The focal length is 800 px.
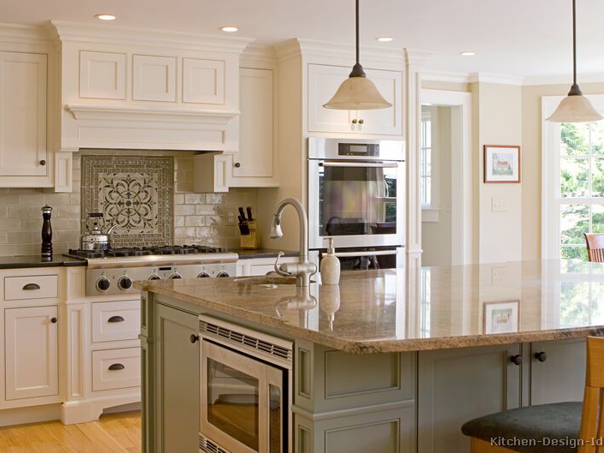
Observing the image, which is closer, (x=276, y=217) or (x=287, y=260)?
(x=276, y=217)

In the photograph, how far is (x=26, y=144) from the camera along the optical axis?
4778mm

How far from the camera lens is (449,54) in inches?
226

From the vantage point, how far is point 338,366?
6.86 ft

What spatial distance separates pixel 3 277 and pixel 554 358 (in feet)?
10.1

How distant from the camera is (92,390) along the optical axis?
182 inches

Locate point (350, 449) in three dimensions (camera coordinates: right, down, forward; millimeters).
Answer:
(130, 592, 2116)

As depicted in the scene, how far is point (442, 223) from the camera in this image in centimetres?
690

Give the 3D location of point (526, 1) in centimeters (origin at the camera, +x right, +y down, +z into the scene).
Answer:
(121, -121, 426)

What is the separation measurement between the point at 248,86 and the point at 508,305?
3.31m

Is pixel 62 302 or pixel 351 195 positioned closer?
pixel 62 302

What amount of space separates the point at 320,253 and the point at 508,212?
7.31 ft

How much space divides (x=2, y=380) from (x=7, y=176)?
3.89 ft

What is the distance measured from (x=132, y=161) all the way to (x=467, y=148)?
2838 millimetres

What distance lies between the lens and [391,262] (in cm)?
558

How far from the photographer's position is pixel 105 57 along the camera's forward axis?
15.7 feet

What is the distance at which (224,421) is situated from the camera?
265 centimetres

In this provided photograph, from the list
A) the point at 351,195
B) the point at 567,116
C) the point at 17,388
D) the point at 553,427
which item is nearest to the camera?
the point at 553,427

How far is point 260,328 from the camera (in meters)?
2.42

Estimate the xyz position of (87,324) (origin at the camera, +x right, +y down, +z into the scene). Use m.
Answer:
(-1.23, 0.56, 4.59)

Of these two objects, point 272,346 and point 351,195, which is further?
point 351,195

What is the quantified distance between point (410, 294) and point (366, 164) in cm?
268

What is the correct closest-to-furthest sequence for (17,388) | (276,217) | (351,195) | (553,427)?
(553,427) → (276,217) → (17,388) → (351,195)
